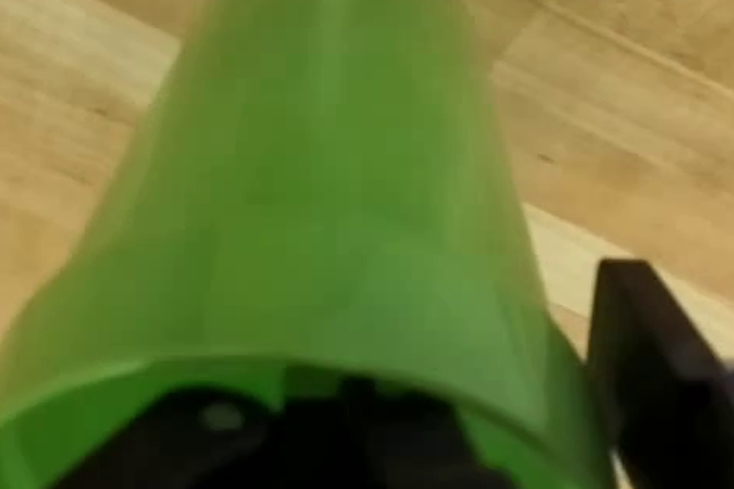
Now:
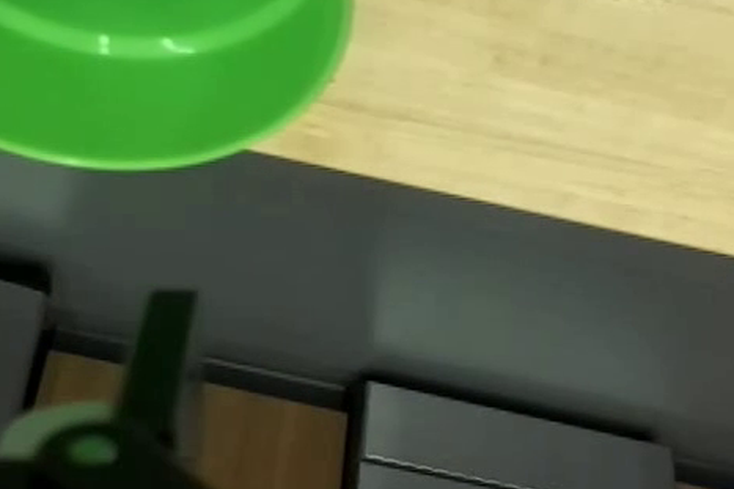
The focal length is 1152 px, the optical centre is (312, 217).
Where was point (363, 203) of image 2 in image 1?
hidden
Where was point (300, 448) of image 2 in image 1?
out of view
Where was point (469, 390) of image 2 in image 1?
out of view
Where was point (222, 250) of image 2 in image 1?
hidden
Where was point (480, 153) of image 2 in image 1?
out of view
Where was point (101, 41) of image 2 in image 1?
out of view
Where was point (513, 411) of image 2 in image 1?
out of view
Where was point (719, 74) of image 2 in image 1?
out of view
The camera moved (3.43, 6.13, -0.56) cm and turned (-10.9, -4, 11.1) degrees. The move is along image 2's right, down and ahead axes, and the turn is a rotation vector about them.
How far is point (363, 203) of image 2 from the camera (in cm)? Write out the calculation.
Match in image 1: hidden, so can't triangulate
Depth by eye ≈ 198.0 cm
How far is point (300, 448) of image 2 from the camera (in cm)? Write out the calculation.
Match in image 1: out of view, so can't triangulate
Depth by eye ≈ 251.6 cm
